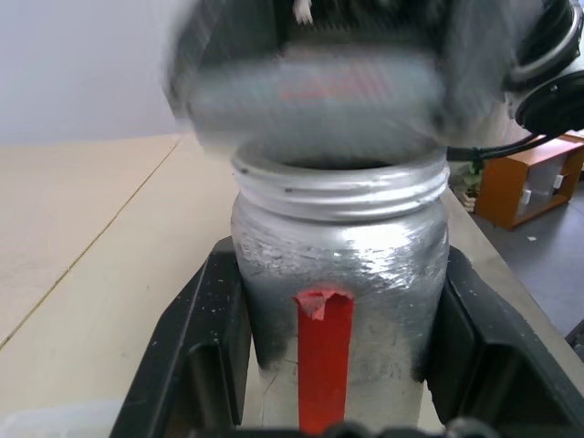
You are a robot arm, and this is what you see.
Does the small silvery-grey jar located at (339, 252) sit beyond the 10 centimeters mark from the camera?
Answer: nope
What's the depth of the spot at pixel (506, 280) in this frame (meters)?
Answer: about 0.247 meters
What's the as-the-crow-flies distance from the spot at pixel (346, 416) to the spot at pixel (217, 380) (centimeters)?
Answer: about 3.0 centimeters
